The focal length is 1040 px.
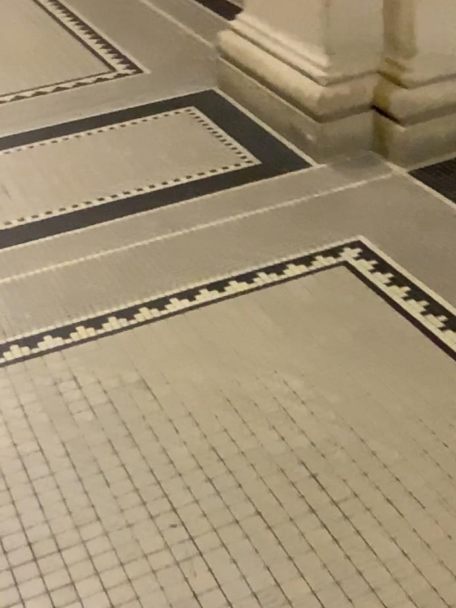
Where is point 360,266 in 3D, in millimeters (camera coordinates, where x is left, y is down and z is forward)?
(-330, -93, 2608)

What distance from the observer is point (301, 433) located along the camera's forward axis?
6.73ft

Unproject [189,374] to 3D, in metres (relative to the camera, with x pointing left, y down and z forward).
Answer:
(0.09, 0.15, 2.28)

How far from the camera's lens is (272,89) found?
3467 millimetres

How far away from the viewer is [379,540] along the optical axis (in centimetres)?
177

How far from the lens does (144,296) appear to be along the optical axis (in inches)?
102

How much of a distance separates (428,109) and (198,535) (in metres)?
1.70

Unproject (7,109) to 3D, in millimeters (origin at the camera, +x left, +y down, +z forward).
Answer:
(805, -708, 3908)

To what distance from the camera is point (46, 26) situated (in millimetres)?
4843

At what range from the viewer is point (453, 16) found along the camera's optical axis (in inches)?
118

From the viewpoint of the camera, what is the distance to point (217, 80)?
3.93 m

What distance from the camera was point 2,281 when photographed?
274 centimetres

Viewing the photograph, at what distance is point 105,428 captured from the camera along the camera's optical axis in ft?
7.01
